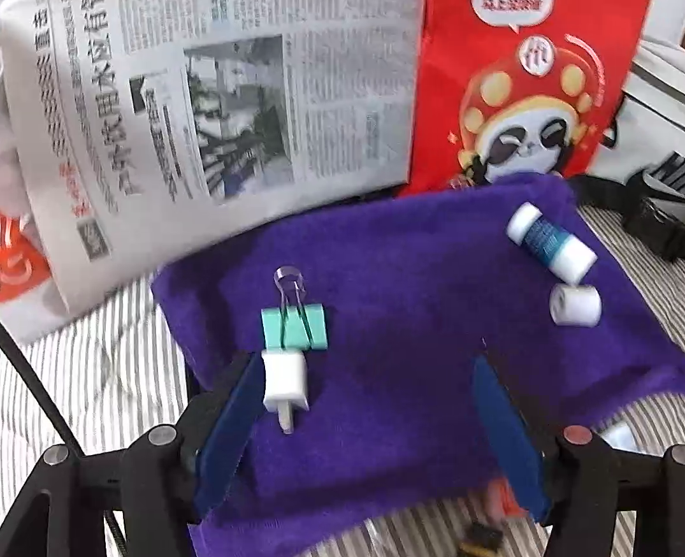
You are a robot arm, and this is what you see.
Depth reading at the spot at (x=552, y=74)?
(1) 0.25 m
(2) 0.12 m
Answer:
(1) 0.25 m
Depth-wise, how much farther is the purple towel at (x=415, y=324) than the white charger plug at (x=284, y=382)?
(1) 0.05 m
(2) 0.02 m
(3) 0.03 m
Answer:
(1) 0.05 m
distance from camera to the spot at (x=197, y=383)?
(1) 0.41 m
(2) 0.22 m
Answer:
(2) 0.22 m
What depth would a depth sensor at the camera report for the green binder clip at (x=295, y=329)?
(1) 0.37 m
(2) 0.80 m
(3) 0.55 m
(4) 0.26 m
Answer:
(4) 0.26 m
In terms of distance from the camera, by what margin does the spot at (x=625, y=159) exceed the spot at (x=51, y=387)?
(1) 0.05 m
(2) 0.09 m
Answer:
(2) 0.09 m
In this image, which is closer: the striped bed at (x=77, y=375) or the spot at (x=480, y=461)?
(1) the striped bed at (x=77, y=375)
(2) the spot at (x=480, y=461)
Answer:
(2) the spot at (x=480, y=461)
